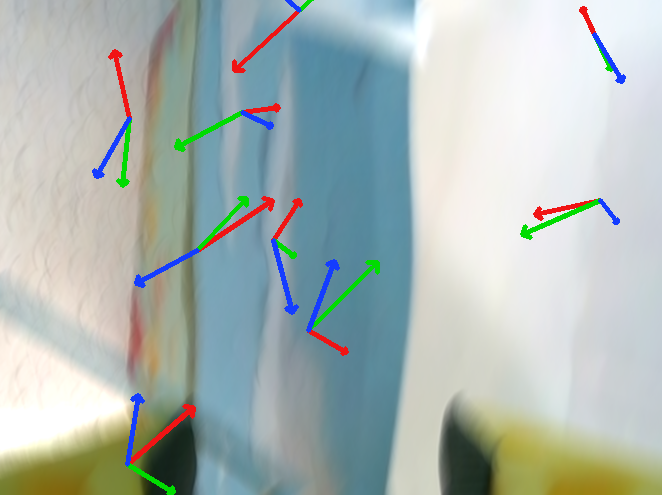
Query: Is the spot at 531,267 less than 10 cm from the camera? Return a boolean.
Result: false
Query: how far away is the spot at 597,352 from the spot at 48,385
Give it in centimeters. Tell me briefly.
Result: approx 27.5 cm
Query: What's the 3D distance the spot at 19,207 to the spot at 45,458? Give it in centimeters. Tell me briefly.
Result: Approximately 24.9 cm.
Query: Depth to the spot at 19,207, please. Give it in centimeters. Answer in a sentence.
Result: The depth is 27.7 cm.
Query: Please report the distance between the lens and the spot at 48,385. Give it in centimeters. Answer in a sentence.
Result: The spot at 48,385 sits about 29.1 cm away.
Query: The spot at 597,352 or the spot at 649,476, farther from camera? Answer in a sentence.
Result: The spot at 597,352 is the farther one.
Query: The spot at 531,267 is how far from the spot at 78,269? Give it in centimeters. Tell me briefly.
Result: 23.7 cm or so.
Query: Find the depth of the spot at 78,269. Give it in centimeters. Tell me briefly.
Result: 29.3 cm, roughly.
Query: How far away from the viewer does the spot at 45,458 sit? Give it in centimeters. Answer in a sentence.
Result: It's roughly 6.9 cm from the lens.
